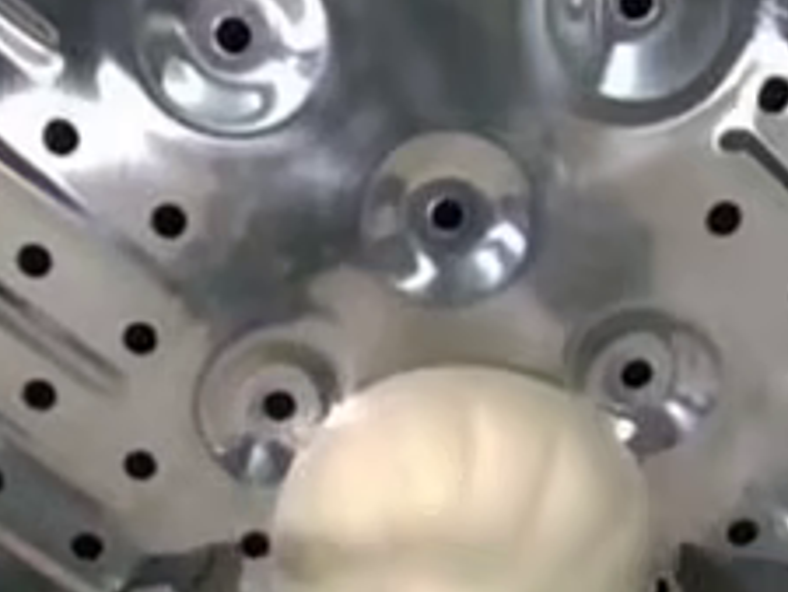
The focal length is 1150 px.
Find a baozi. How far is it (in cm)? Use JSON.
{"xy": [460, 523], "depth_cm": 22.9}
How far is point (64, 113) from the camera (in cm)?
21.1
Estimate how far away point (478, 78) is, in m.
0.210
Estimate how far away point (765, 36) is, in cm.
20.8
